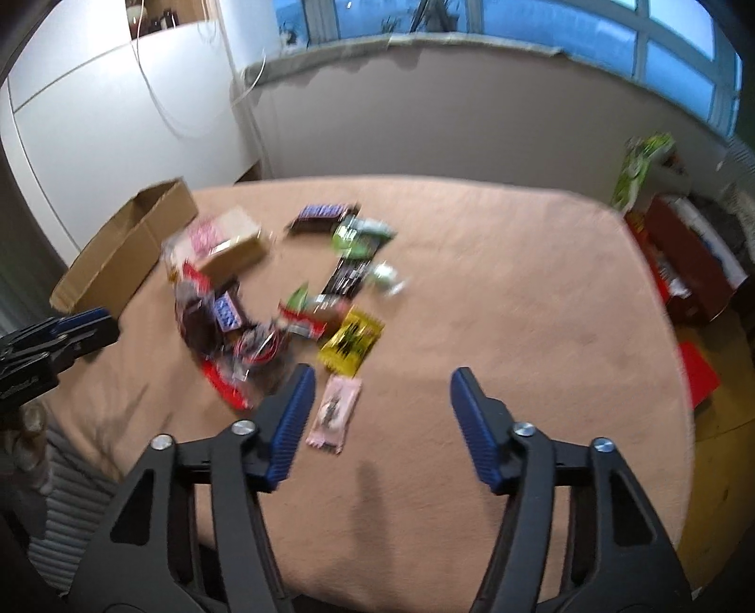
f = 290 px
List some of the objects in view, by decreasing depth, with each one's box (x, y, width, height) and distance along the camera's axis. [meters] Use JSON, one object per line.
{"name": "black candy wrapper", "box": [286, 204, 74, 31], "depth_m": 0.280}
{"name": "packaged bread", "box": [162, 207, 111, 80], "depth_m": 0.254}
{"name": "green snack packet", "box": [332, 216, 64, 43], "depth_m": 0.249}
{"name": "black candy wrapper", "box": [321, 258, 49, 41], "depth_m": 0.238}
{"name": "white wrapped candy", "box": [367, 261, 41, 35], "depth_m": 0.233}
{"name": "green snack packet", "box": [285, 282, 23, 31], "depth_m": 0.225}
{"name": "yellow candy wrapper", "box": [319, 308, 65, 69], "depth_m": 0.192}
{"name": "red clear plastic package", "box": [174, 262, 49, 96], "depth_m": 0.187}
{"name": "red clear plastic package", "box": [220, 322, 74, 83], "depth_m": 0.172}
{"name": "pink candy wrapper", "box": [306, 375, 56, 79], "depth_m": 0.164}

